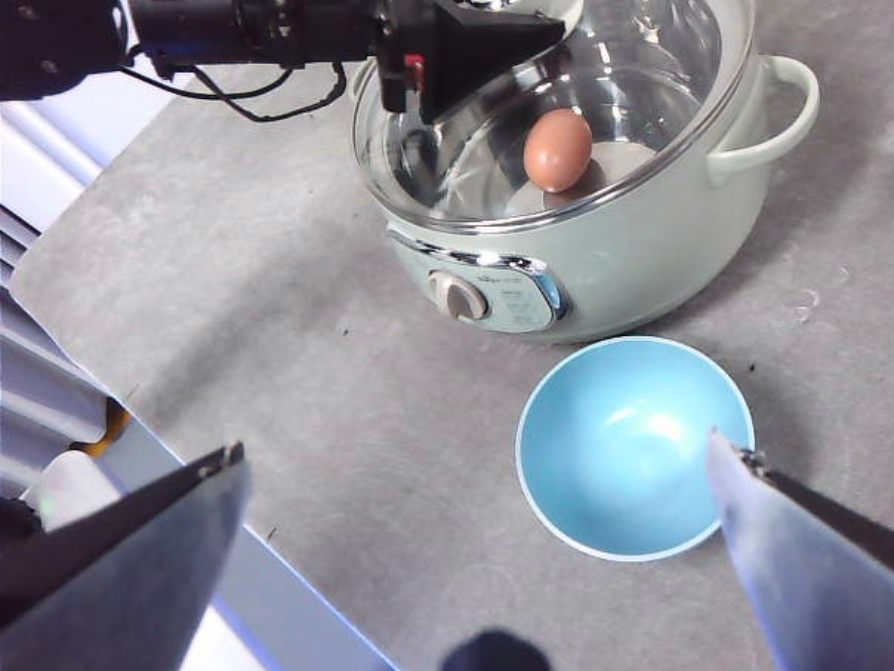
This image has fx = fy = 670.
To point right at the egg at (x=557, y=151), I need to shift 4.6 cm to the right and 2.5 cm up.
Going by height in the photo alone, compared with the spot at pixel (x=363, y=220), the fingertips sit lower.
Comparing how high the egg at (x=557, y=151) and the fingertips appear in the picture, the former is higher.
